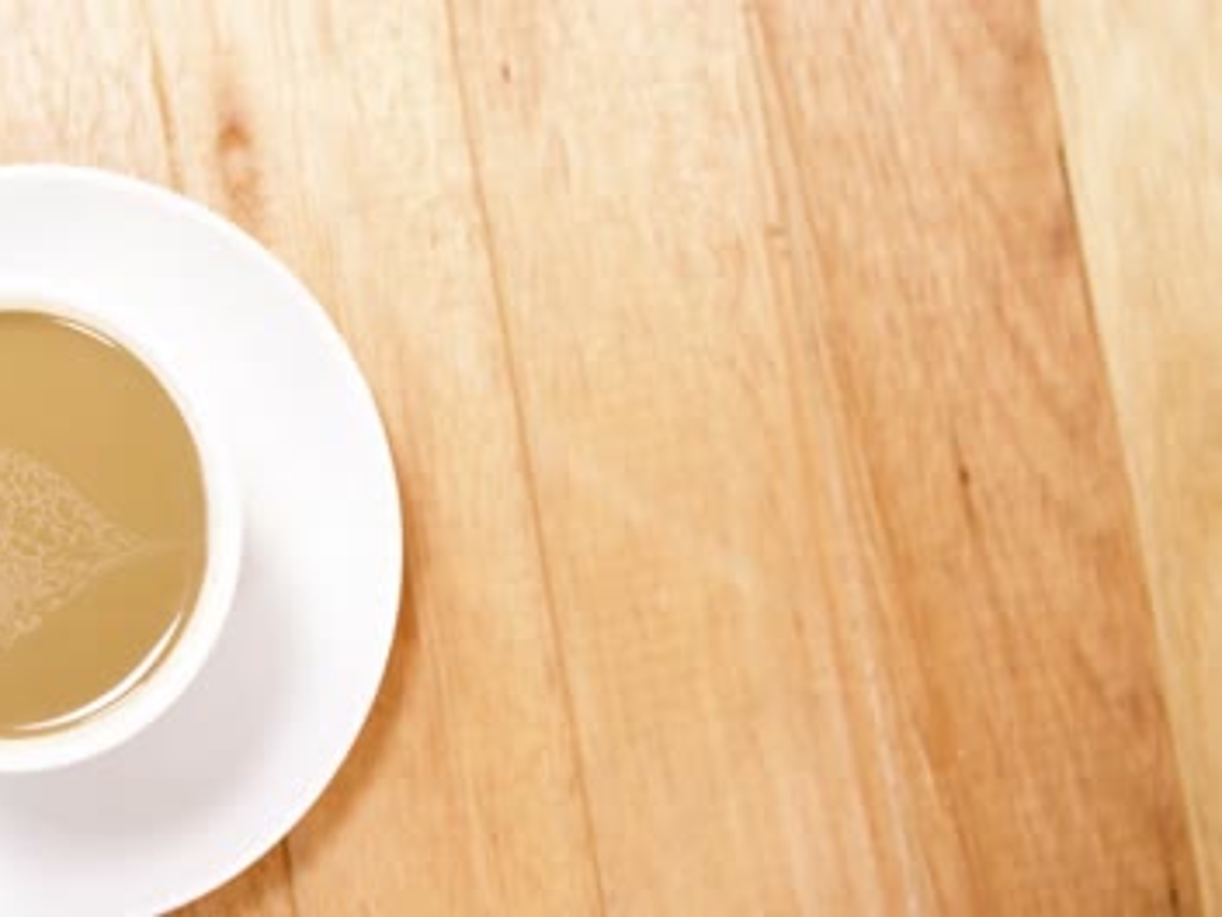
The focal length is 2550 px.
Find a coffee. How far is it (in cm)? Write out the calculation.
Pixel: (12, 522)
Edges: (1, 734), (19, 310)
Size in pixels = √((19 - 1)² + (734 - 310)²) = 424 px
True size ≈ 8.5 cm
Distance from the camera = focal length × true size / size in pixels = 2550 × 8.5 / 424 = 51.1 cm
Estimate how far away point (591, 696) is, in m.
0.579
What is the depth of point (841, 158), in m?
0.593
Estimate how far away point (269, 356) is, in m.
0.537
